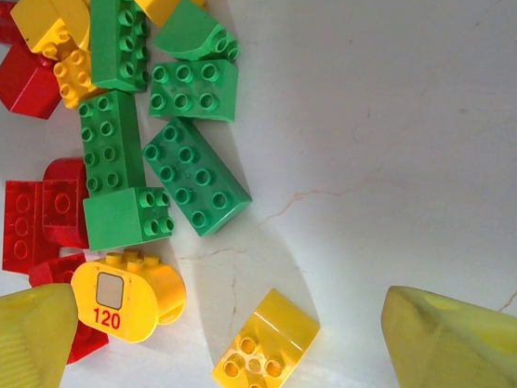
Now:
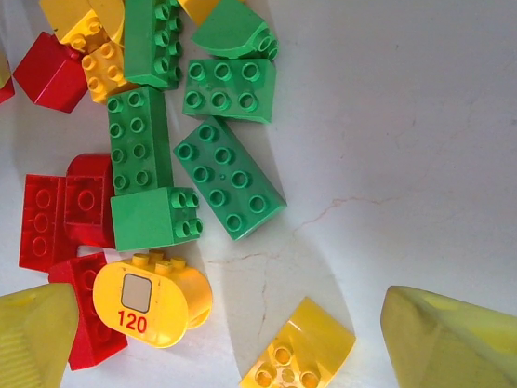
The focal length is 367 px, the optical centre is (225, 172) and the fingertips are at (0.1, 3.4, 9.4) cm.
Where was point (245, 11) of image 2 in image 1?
[200, 14]
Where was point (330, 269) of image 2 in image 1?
[295, 261]
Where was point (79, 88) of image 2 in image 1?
[54, 95]
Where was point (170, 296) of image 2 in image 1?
[140, 292]
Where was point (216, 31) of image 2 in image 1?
[174, 34]
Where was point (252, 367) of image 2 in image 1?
[222, 359]
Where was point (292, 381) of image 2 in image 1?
[258, 370]
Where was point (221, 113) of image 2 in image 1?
[184, 114]
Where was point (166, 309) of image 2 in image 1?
[138, 305]
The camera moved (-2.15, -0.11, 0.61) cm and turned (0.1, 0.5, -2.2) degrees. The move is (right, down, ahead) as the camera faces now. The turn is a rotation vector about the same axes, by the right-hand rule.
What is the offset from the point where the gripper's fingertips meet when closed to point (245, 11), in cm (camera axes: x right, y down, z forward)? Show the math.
In image 1: (200, 14)
Lens distortion: small
Without the rotation = (200, 14) rotated by (-0.1, -0.5, 2.2) degrees = (203, 14)
Shift in x = 203 − 245 = -42 px
Pixels from centre = 203 − 225 = -22 px
Depth = (focal length × move right − pixels from centre × move ahead) / shift = (367 × (-2.15) − (-22) × 0.61) / (-42) = (-789.05 − (-13.42)) / (-42) = -775.63 / (-42) = 18.5 cm
Right of the camera = (x − centre x) × depth / focal length = (245 − 225) × 18.5 / 367 = 1.0 cm
Down from the camera = (y − centre y) × depth / focal length = (11 − 172) × 18.5 / 367 = -8.1 cm
From the fingertips = (right, down, depth) − fingertips = (1.0, -8.1, 18.5) − (0.1, 3.4, 9.4) = (0.9, -11.5, 9.1) cm
Is that point where the fingertips would close? no
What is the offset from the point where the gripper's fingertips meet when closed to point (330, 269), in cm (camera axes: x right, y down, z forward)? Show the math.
In image 1: (295, 261)
Lens distortion: small
Without the rotation = (295, 261) rotated by (-0.1, -0.5, 2.2) degrees = (288, 264)
Shift in x = 288 − 330 = -42 px
Pixels from centre = 288 − 225 = 63 px
Depth = (focal length × move right − pixels from centre × move ahead) / shift = (367 × (-2.15) − 63 × 0.61) / (-42) = (-789.05 − 38.43) / (-42) = -827.48 / (-42) = 19.7 cm
Right of the camera = (x − centre x) × depth / focal length = (330 − 225) × 19.7 / 367 = 5.6 cm
Down from the camera = (y − centre y) × depth / focal length = (269 − 172) × 19.7 / 367 = 5.2 cm
From the fingertips = (right, down, depth) − fingertips = (5.6, 5.2, 19.7) − (0.1, 3.4, 9.4) = (5.5, 1.8, 10.3) cm
Is that point where the fingertips would close? no
